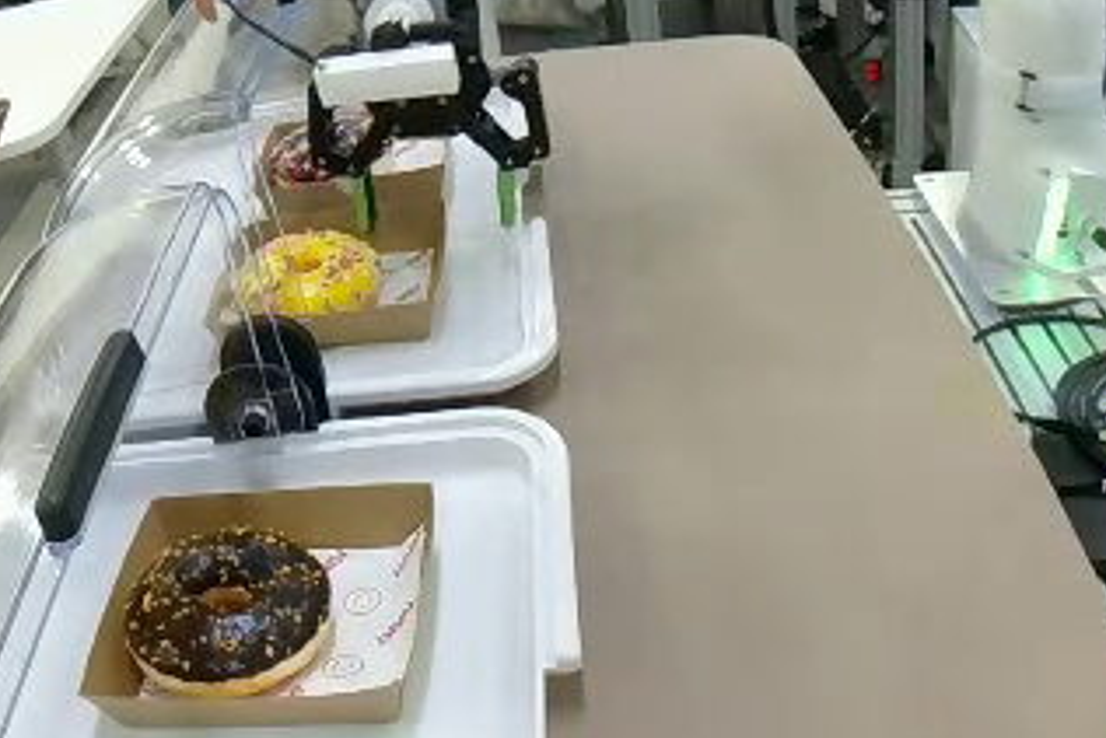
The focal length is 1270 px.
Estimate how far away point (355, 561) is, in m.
0.59
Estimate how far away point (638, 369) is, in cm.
69.4
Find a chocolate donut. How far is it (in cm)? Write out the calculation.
Position in the image: (229, 610)
Endpoints: (127, 612), (330, 612)
Apparent size = 330 − 127 = 203 px
Physical size ≈ 9.2 cm
Depth = focal length × physical size / apparent size = 1270 × 9.2 / 203 = 57.6 cm
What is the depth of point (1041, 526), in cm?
54.5
